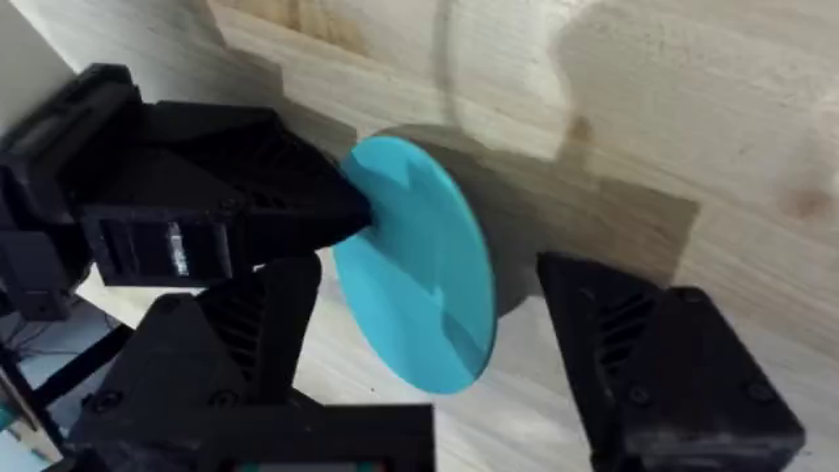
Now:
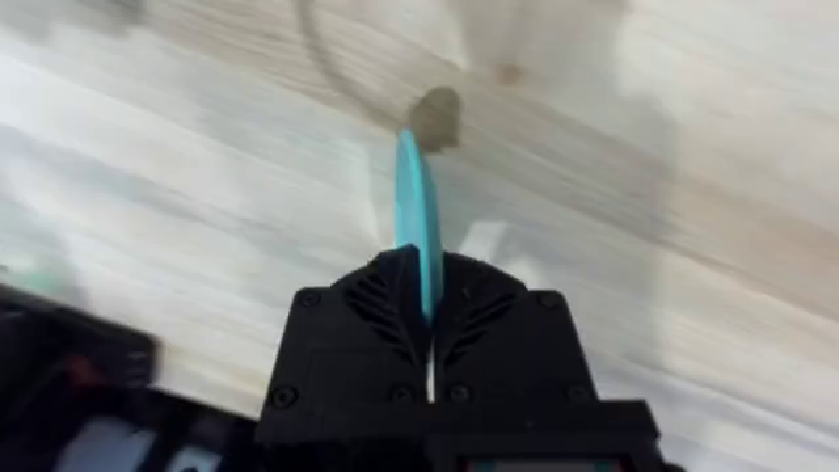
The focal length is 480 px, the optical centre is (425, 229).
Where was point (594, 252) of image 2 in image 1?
out of view
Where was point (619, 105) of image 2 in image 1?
out of view
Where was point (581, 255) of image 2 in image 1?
out of view
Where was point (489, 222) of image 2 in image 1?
hidden
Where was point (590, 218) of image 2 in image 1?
out of view
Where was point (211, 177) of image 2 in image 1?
hidden
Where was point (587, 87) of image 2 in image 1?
out of view
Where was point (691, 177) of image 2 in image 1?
out of view
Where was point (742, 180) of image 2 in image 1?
out of view
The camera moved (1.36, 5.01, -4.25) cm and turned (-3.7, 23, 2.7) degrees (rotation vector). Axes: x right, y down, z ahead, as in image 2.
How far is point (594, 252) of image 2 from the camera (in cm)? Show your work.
Same point in image 1: out of view, so can't triangulate
Depth ≈ 28.0 cm
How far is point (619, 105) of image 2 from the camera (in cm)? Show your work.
Same point in image 1: out of view, so can't triangulate
Depth ≈ 22.6 cm
